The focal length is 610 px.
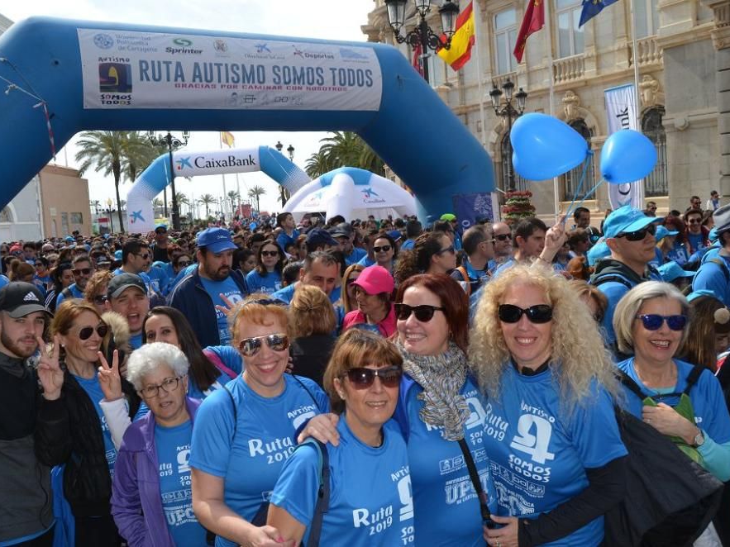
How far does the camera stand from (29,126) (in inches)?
356

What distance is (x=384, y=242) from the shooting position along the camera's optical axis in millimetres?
6961

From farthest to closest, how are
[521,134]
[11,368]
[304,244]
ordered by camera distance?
[304,244] > [521,134] > [11,368]

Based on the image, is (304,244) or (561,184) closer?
(304,244)

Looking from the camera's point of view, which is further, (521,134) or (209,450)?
(521,134)

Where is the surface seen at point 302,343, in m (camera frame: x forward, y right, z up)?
(3.67, -0.38, -0.42)

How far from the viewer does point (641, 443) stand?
228 cm

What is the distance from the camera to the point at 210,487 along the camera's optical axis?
2.38 m

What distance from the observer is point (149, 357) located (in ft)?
9.63

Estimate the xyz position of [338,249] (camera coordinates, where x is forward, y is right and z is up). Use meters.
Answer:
(6.38, -0.28, 0.24)

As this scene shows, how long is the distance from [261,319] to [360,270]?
1.96 m

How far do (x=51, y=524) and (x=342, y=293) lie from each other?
2.51 m

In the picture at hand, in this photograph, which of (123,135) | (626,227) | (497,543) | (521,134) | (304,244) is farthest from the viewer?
(123,135)

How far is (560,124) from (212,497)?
426cm

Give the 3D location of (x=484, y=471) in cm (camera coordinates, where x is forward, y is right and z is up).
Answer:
(247, 48, -80)

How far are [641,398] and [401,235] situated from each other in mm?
9179

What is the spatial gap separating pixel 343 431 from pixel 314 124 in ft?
33.6

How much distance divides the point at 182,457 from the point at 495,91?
53.3ft

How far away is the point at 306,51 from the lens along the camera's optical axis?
10.9 meters

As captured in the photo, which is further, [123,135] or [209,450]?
[123,135]

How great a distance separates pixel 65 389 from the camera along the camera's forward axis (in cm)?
310

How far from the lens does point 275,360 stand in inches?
105

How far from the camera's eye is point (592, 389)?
228 cm
